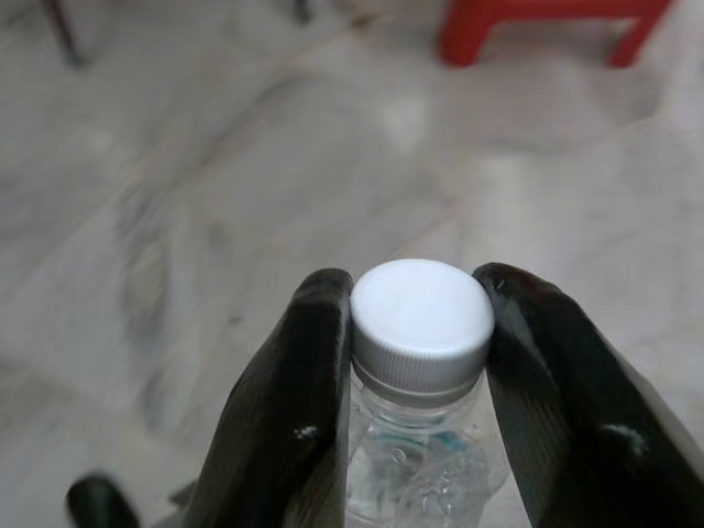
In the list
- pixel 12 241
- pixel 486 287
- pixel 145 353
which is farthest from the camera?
pixel 12 241

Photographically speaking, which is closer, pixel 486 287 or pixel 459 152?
pixel 486 287

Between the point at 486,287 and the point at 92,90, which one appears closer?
the point at 486,287

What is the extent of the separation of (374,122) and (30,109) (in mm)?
661

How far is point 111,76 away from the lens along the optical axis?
853mm

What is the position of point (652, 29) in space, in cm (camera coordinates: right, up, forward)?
(54.4, 41.4, 79.2)

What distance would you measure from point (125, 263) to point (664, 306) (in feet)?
3.170

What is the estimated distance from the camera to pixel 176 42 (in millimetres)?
861

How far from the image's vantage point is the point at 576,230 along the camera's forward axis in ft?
2.683

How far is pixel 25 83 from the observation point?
2.800 feet

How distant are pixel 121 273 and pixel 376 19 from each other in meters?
0.679

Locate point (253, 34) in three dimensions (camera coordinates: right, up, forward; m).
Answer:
(-0.191, 0.441, 0.865)

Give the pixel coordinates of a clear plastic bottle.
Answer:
(422, 330)

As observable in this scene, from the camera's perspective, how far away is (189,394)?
2.207 ft

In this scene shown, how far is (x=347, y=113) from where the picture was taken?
846 mm

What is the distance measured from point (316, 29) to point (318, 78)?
105 mm

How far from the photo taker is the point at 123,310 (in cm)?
71.8

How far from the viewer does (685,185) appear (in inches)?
32.62
